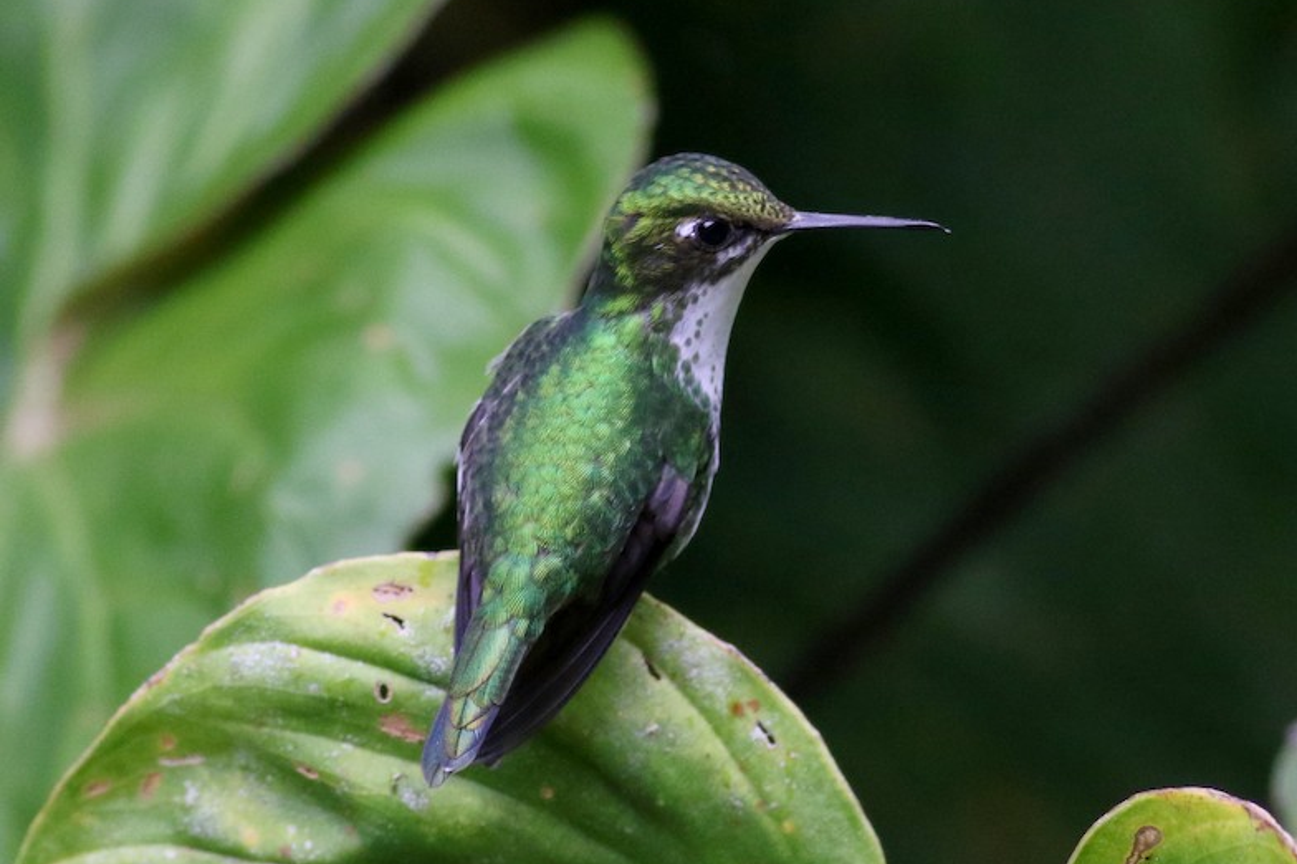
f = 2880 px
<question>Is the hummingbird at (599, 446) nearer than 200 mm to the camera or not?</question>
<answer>no</answer>
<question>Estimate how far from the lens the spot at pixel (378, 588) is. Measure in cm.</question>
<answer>I'd estimate 27.8 cm.</answer>
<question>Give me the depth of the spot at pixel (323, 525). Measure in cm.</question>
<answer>It's about 35.7 cm away.</answer>
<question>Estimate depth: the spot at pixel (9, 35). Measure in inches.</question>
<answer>Close to 17.7 in.</answer>
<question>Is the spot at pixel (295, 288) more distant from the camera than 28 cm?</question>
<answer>yes</answer>
